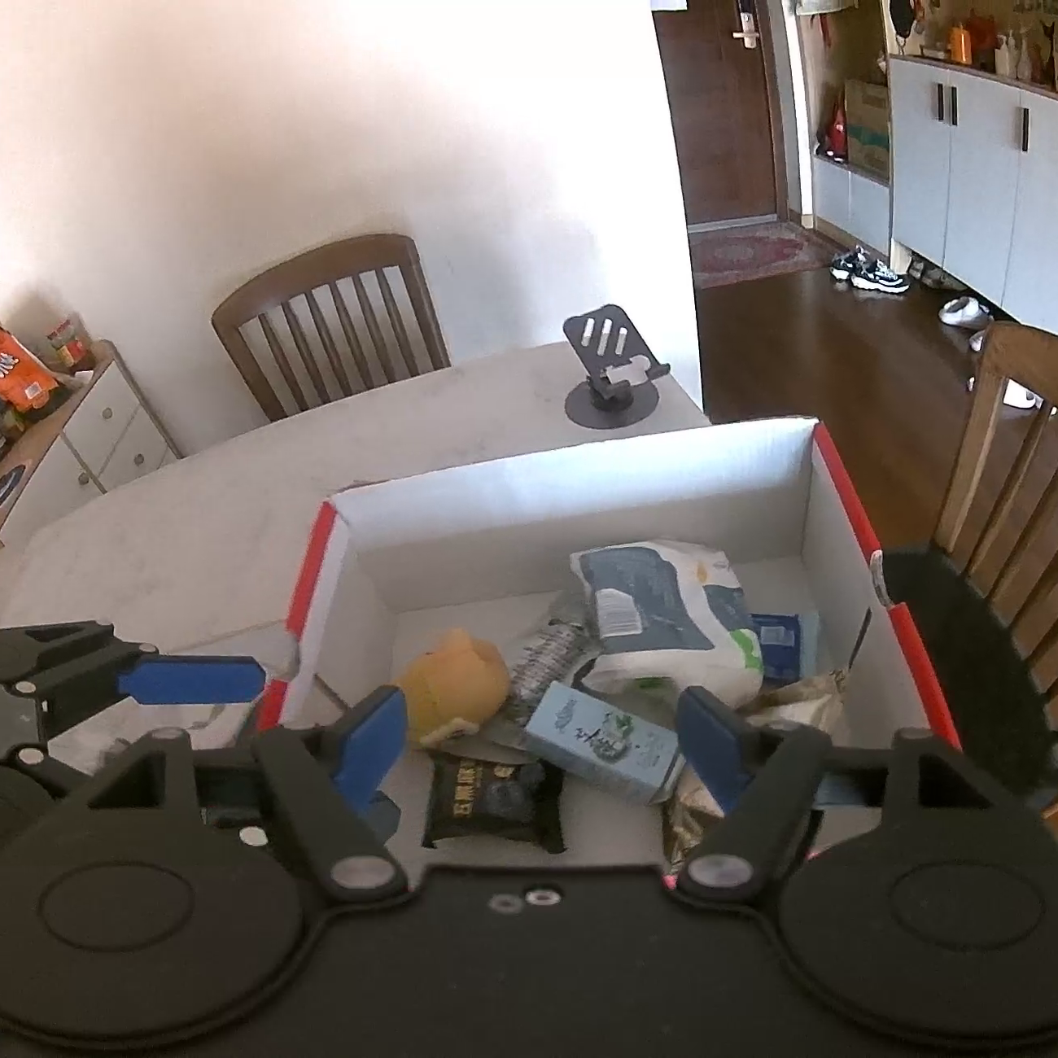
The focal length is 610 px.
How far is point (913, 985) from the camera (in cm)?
3.4
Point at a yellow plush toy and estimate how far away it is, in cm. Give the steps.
Position in the image: (456, 684)
Edges: (420, 656), (480, 724)
Size in pixels = sqrt((480 - 420)^2 + (724 - 656)^2) = 91 px
Actual size: about 4.7 cm
Depth = focal length * actual size / size in pixels = 610 * 4.7 / 91 = 31.5 cm
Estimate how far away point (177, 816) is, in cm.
5.7
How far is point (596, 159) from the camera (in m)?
1.012
